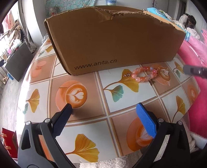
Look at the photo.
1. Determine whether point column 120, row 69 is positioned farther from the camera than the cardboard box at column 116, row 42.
yes
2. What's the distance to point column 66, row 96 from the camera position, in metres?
0.123 m
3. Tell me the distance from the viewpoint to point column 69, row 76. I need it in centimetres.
14.5 cm
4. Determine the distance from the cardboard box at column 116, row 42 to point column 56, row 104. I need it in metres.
0.138 m
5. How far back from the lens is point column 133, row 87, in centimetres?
13.2 cm
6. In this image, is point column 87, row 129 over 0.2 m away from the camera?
no
